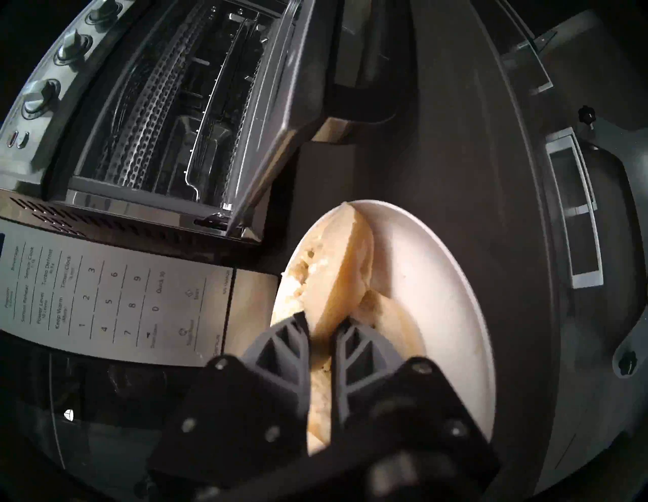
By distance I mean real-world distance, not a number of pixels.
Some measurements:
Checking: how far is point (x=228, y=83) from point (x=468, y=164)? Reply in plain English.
Best guess: 11.8 inches.

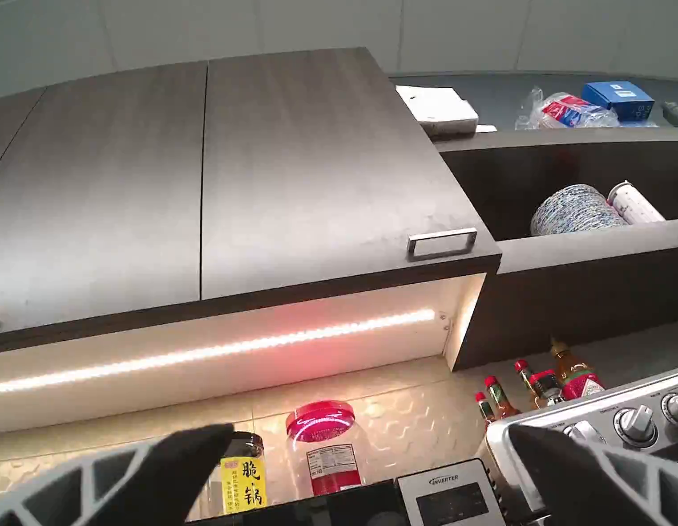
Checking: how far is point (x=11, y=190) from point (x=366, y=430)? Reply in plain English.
Best guess: 32.7 inches.

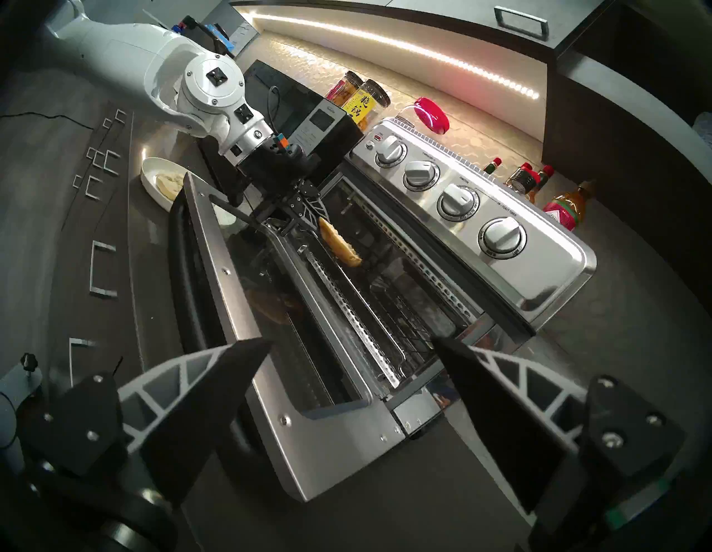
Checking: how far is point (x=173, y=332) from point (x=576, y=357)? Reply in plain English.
Best guess: 27.8 inches.

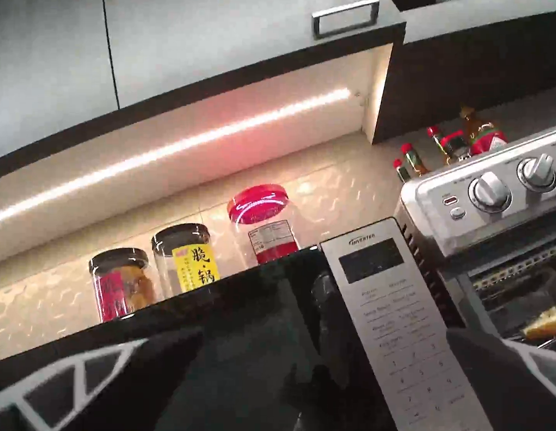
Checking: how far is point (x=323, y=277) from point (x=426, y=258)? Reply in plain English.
Best guess: 5.5 inches.

